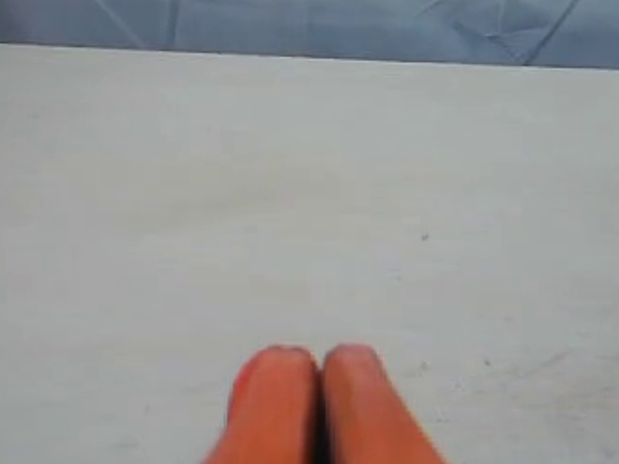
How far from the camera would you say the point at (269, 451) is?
It's about 9.1 cm away.

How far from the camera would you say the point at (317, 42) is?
It's about 70.2 cm away.

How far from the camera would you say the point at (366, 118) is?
It's about 57.5 cm away.

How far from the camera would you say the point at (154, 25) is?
It's about 69.8 cm away.

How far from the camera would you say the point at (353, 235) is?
It's about 46.9 cm away.

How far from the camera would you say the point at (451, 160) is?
It's about 53.6 cm away.

